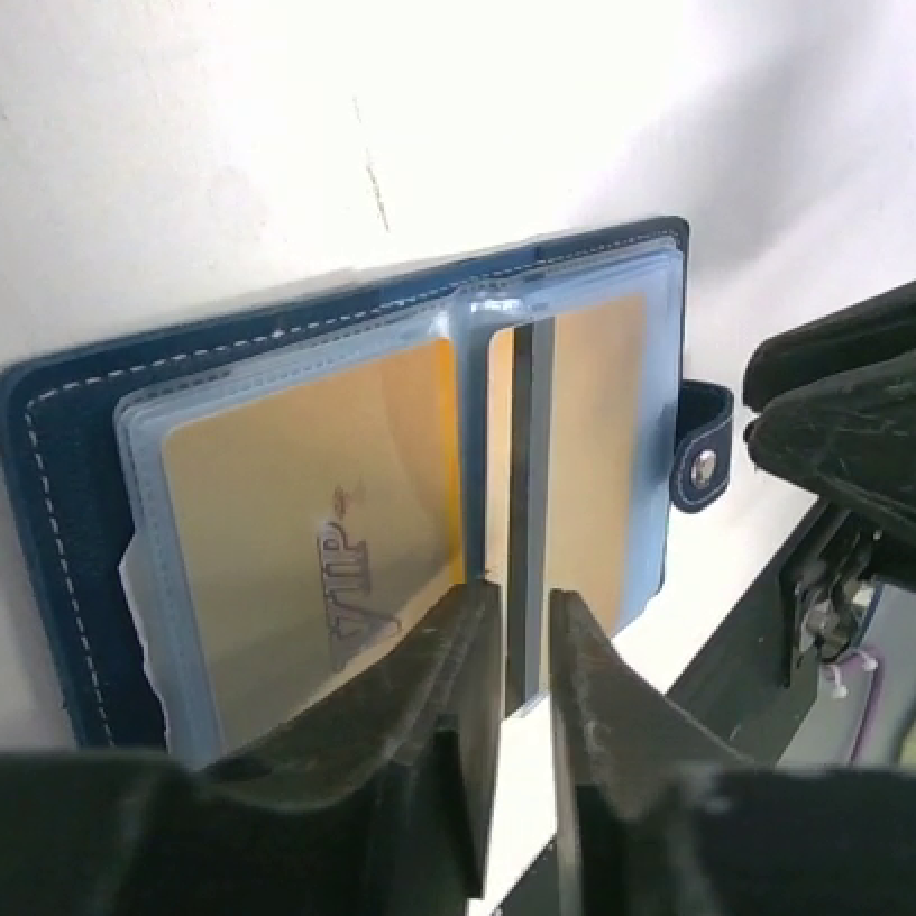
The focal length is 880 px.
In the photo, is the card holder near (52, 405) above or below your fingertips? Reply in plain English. In the photo, the card holder near (52, 405) is above the fingertips.
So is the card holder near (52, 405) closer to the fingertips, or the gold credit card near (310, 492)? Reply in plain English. Looks like the gold credit card.
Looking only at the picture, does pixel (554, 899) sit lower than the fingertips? Yes.
